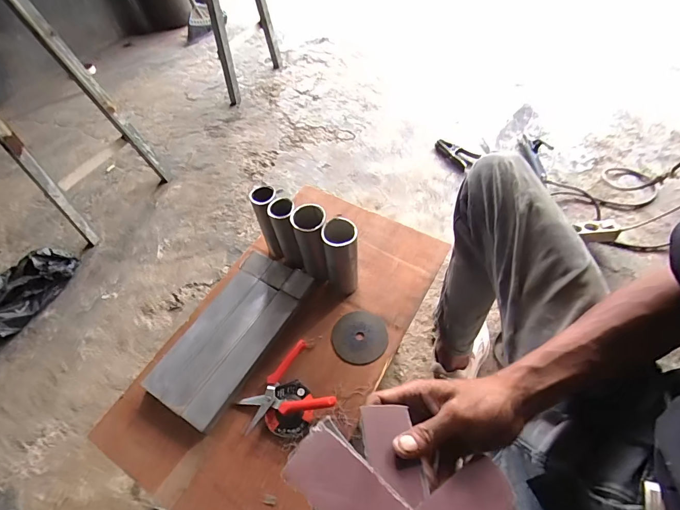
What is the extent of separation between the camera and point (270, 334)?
2.246 ft

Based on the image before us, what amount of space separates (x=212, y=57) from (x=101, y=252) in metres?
1.311

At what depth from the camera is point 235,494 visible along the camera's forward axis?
21.16 inches

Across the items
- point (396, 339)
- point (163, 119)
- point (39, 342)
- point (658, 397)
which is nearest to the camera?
point (658, 397)

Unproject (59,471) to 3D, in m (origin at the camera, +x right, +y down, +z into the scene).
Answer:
(-0.656, 0.506, 0.834)

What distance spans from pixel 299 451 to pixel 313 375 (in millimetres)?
370

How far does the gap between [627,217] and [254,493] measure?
133.3 centimetres

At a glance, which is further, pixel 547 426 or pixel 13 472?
pixel 13 472

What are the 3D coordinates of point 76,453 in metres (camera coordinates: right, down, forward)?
(-0.629, 0.474, 0.850)

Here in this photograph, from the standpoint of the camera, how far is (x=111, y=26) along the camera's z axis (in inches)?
82.48

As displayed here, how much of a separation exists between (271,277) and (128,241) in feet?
2.544

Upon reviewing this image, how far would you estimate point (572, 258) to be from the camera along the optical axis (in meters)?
0.458

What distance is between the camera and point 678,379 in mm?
371

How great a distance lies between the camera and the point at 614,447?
13.29 inches

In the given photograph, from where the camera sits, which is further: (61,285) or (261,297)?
(61,285)

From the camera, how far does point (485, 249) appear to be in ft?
1.892

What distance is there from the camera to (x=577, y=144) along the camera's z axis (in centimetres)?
138.1

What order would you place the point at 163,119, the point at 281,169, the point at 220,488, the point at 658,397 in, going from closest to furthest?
the point at 658,397, the point at 220,488, the point at 281,169, the point at 163,119

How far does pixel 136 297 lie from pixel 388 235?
2.628ft

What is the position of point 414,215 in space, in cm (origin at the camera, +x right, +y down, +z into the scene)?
(25.6, -13.7, 122.3)

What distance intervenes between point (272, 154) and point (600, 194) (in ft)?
3.998

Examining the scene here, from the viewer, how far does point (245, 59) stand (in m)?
1.938
